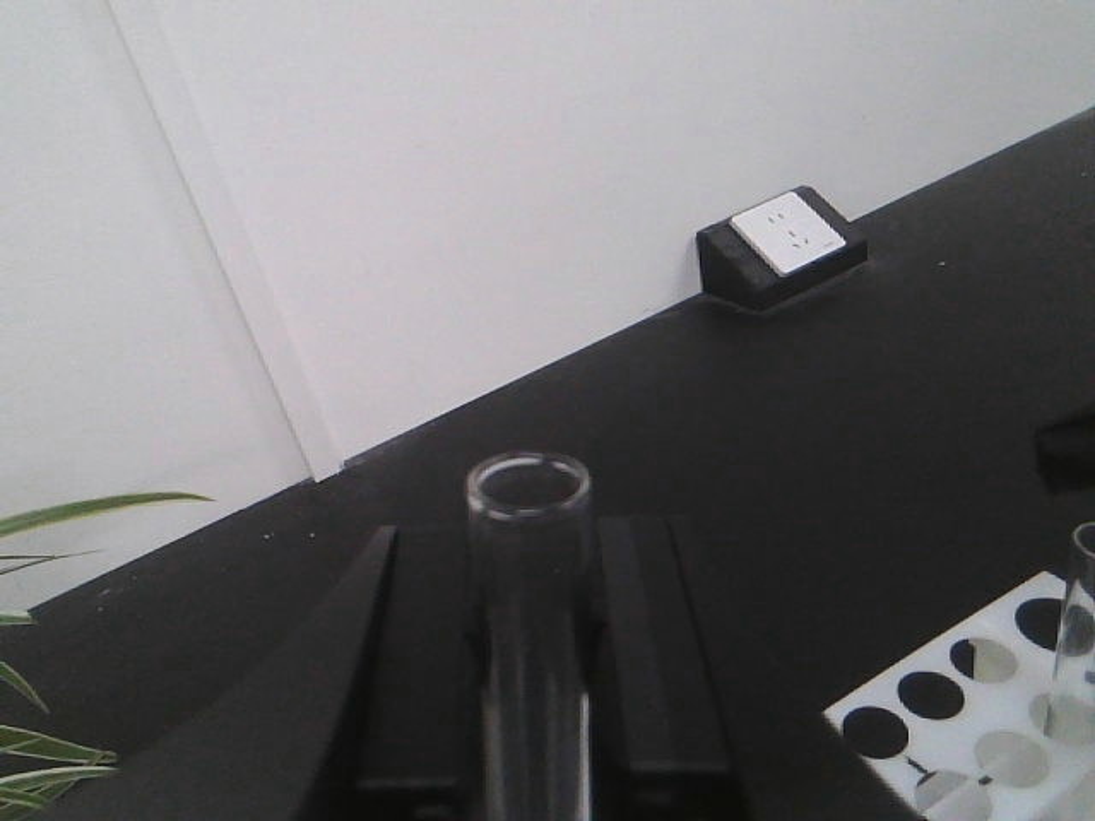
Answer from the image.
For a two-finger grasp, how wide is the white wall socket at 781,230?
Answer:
about 8.4 centimeters
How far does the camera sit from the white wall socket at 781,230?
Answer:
about 85.6 centimeters
